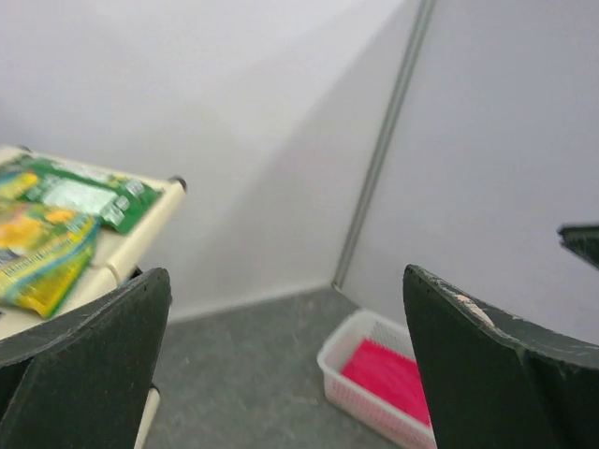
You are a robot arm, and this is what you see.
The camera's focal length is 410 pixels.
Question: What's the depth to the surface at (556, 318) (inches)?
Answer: 32.4 inches.

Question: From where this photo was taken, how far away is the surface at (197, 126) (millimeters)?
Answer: 798 millimeters.

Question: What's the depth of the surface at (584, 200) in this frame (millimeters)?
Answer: 770 millimeters.

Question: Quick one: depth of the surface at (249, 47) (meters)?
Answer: 0.794 meters.

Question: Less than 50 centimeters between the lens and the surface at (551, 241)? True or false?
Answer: False.

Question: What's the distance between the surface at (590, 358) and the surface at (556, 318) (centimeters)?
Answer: 90.2 centimeters.

